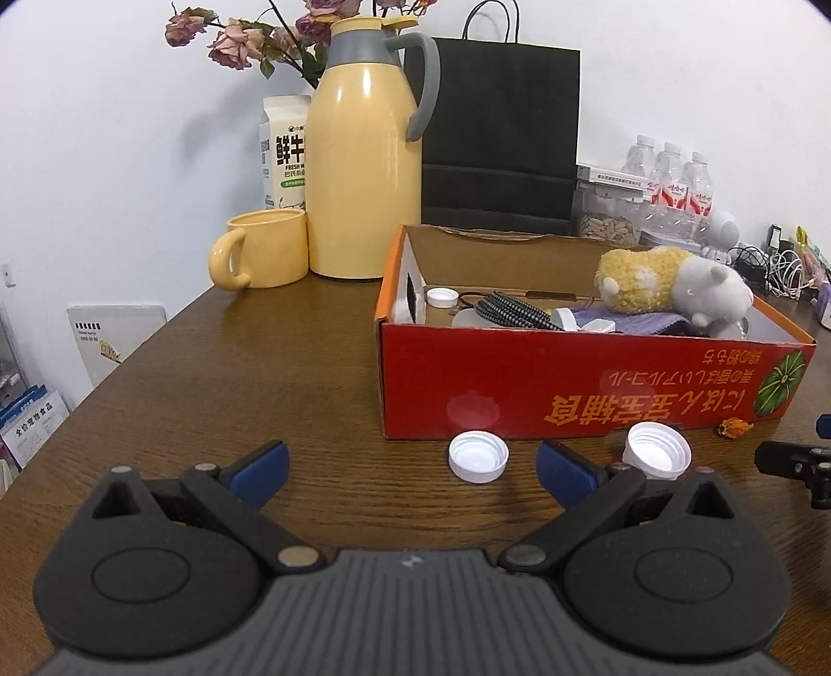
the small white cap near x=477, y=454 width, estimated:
3.0 cm.
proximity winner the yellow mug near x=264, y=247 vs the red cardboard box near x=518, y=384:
The red cardboard box.
